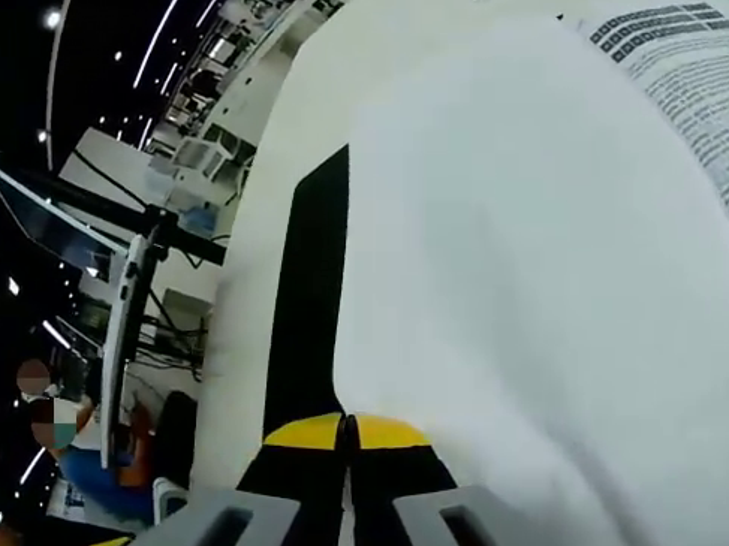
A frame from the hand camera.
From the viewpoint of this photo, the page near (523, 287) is 11.7cm away.
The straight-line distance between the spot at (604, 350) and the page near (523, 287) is 4.3cm.
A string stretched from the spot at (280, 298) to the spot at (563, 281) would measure 22.0cm.
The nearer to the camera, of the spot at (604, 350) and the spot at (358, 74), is the spot at (604, 350).
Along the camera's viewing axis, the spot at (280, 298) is 26.5cm out.
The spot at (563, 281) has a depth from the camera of 10.4cm.
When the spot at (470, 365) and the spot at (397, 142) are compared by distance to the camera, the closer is the spot at (470, 365).
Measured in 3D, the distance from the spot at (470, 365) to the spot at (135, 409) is 169.0cm.
